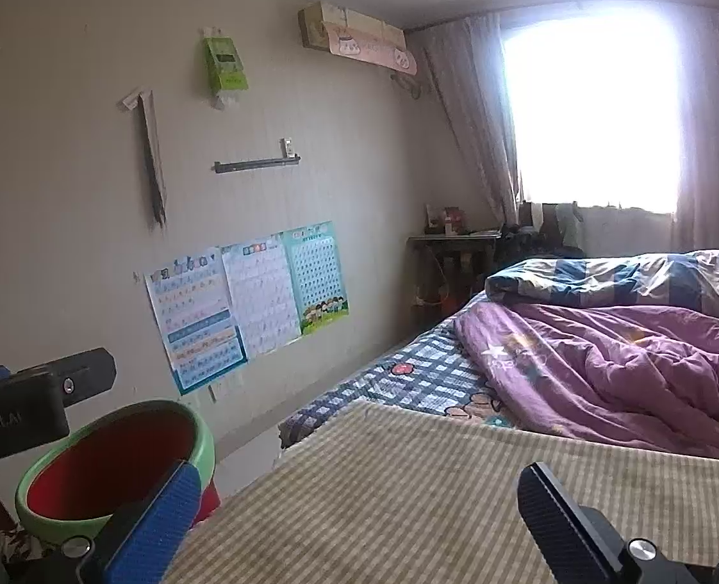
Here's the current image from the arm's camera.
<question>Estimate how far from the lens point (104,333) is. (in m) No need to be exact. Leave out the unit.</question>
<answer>1.3</answer>
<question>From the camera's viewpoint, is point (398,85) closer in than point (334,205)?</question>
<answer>No.</answer>
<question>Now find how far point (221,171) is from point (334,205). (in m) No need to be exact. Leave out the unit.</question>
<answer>0.8</answer>
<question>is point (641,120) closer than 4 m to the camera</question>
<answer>Yes.</answer>
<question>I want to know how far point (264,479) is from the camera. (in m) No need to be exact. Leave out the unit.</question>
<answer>0.3</answer>
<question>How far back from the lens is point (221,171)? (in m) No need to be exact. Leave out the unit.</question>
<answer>1.7</answer>
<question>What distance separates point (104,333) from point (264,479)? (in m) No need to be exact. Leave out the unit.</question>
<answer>1.3</answer>
